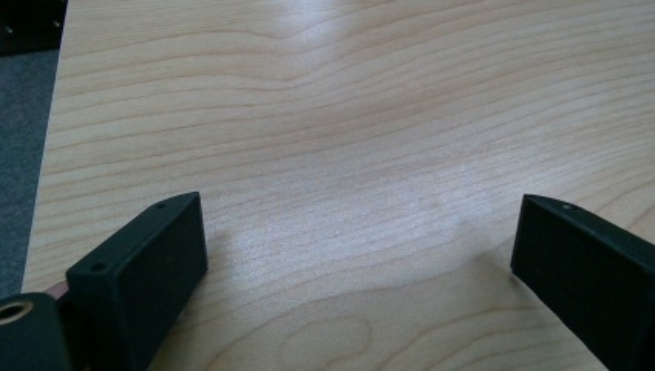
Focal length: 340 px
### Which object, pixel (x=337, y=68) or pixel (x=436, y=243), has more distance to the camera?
Pixel (x=337, y=68)

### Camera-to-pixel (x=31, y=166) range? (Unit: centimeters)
~85.7 centimetres

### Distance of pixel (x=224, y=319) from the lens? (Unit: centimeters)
~9.1 centimetres

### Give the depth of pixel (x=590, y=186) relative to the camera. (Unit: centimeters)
~11.2 centimetres

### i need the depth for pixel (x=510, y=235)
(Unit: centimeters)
~10.4 centimetres

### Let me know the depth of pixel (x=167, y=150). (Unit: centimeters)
~11.6 centimetres

